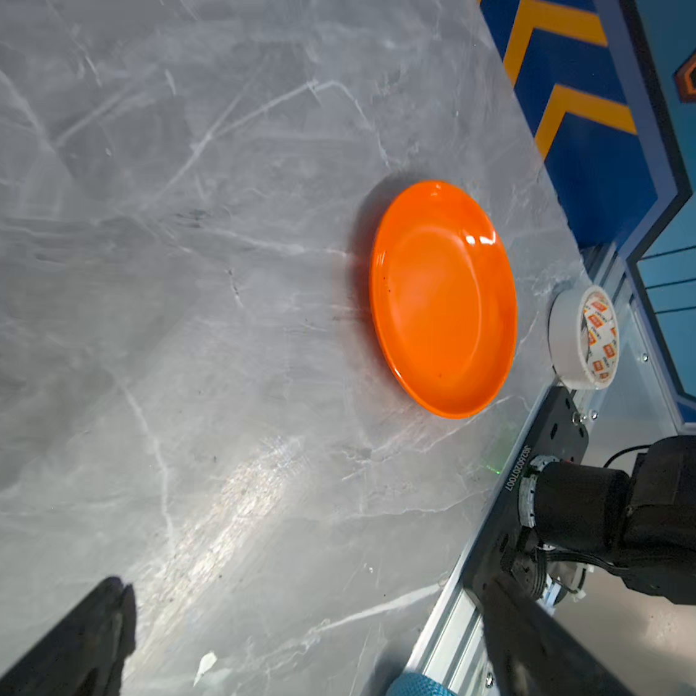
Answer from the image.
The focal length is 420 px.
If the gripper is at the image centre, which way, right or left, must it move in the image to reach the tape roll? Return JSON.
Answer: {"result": "right"}
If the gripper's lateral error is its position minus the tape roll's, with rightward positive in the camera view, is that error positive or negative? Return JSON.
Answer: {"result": "negative"}
